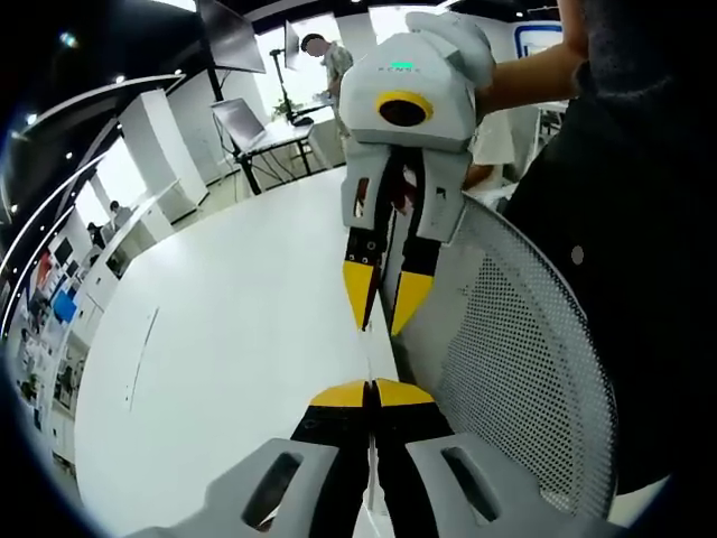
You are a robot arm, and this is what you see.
Operator: Depth estimate for the white bench at x=224, y=336, please. (in mm)
Robot: around 352mm
Operator: Please tell me the depth of the point at x=400, y=395 as seen from the camera. (in mm)
Robot: around 89mm
Operator: How far away does the point at x=408, y=136 sit from the point where this was shot? (in mm)
Robot: around 121mm
Operator: Which one is closer up, the resealable bag at x=368, y=353 or the point at x=503, y=304?
Robot: the point at x=503, y=304
Operator: What's the depth of the point at x=440, y=220 in this frame? (in mm)
Robot: around 141mm
